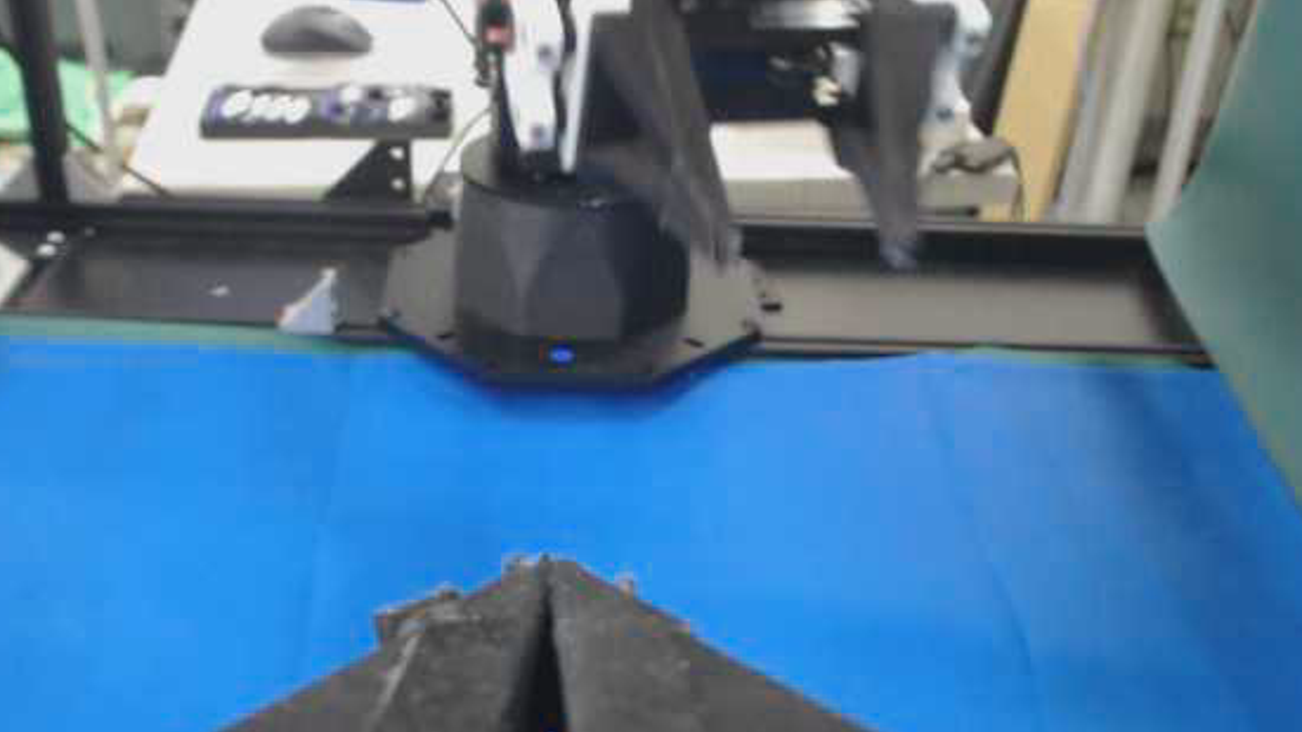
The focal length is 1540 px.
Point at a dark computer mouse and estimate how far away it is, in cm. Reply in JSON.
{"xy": [320, 29], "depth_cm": 136.0}
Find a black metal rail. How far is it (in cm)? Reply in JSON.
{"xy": [178, 206], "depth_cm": 95.8}
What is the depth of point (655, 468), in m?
0.717
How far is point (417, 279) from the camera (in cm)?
84.7
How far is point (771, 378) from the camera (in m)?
0.789
